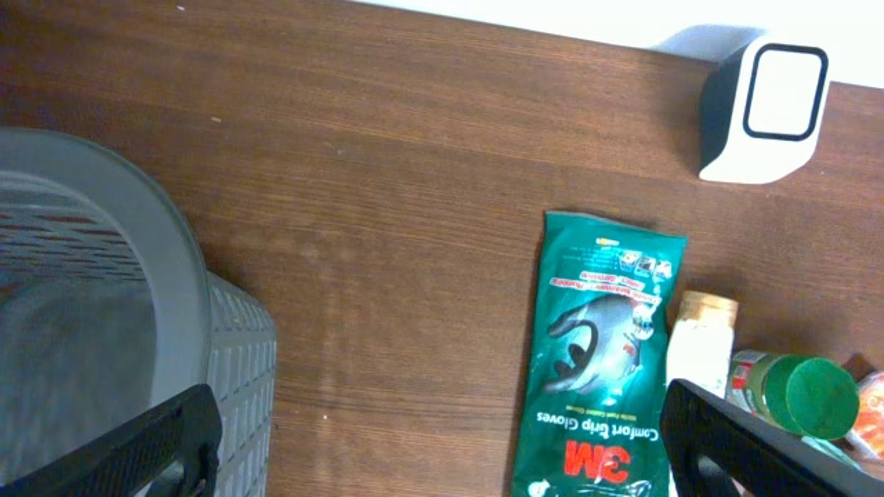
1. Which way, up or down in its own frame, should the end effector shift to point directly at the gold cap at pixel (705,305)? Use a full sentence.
For pointing at the gold cap at pixel (705,305), the required vertical shift in the end effector's frame is down.
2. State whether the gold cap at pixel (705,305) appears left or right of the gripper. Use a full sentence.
To line up with the gold cap at pixel (705,305), the gripper must shift right.
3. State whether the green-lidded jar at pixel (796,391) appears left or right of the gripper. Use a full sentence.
To line up with the green-lidded jar at pixel (796,391), the gripper must shift right.
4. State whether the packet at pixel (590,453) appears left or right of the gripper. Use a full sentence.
To line up with the packet at pixel (590,453), the gripper must shift right.
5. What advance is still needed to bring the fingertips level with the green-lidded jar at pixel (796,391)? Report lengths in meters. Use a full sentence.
The forward offset of the green-lidded jar at pixel (796,391) from the gripper's fingertips along the gripper's axis is 0.208m.
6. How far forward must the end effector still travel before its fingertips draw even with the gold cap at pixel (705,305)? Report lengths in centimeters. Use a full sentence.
The forward offset of the gold cap at pixel (705,305) from the gripper's fingertips along the gripper's axis is 28.1cm.
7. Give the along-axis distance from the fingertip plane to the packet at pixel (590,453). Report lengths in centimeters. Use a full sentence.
The axial distance from the jaws to the packet at pixel (590,453) is 21.1cm.
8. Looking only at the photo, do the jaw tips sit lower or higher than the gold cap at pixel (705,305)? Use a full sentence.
The jaw tips are lower in the photo.
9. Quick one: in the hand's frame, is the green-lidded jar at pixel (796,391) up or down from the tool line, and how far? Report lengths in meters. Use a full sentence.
The gripper's vertical error to the green-lidded jar at pixel (796,391), expressed in its own frame, is 0.194m down.
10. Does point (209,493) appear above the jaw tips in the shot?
No.
